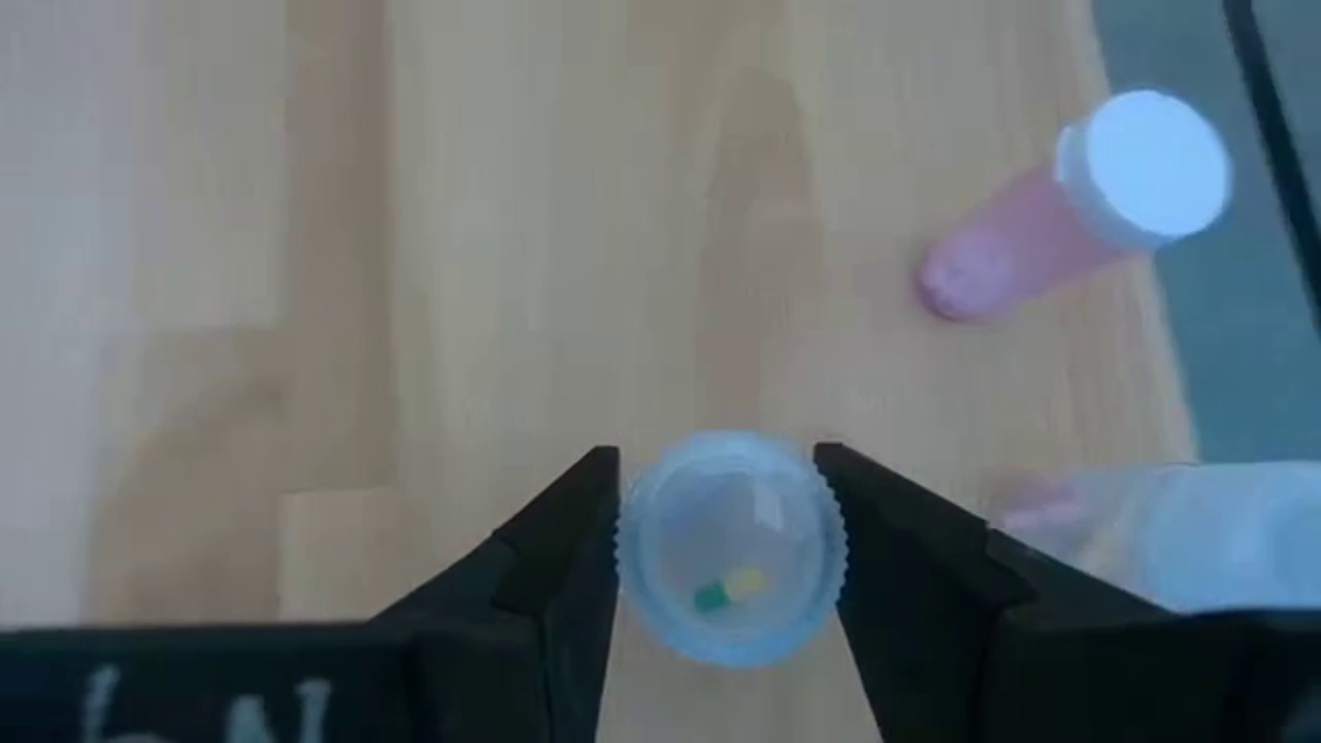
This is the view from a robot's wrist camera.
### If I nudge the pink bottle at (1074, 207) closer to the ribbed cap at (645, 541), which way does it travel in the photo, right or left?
Left

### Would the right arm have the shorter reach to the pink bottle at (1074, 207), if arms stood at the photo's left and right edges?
Yes

